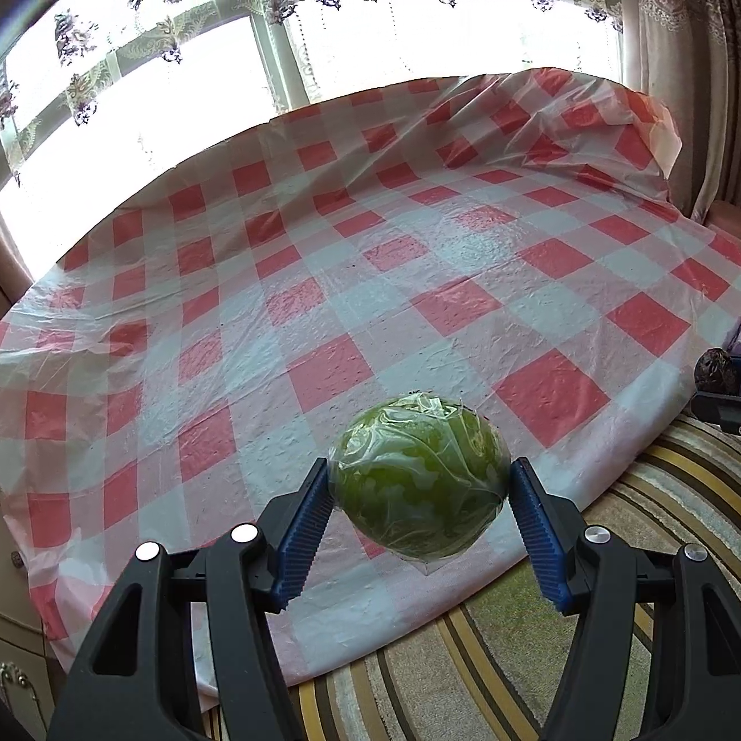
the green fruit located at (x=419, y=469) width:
5.4 cm
